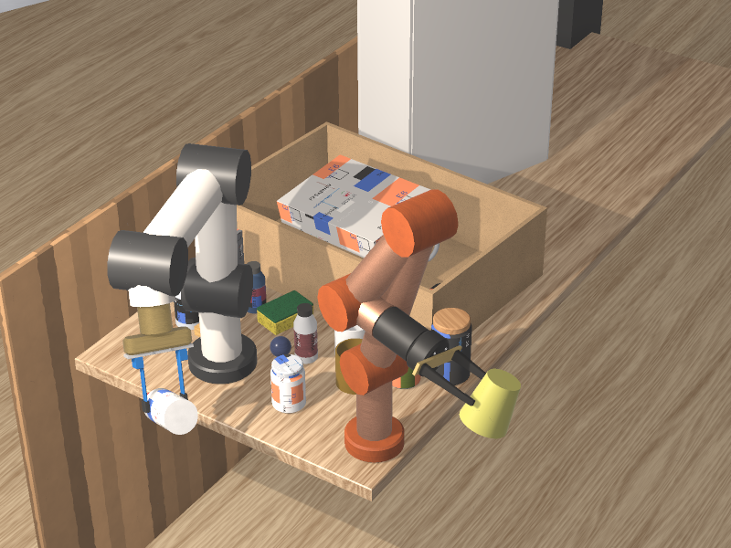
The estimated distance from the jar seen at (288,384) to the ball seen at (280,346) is 0.18 m.
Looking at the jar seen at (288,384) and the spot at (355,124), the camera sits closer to the jar seen at (288,384).
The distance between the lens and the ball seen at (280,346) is 3.09 m.
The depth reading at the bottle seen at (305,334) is 3.06 m.
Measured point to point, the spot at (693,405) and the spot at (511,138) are 1.14 m apart.
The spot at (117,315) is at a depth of 3.50 m.
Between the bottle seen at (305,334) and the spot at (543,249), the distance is 0.58 m.
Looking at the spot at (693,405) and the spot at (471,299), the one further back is the spot at (693,405).
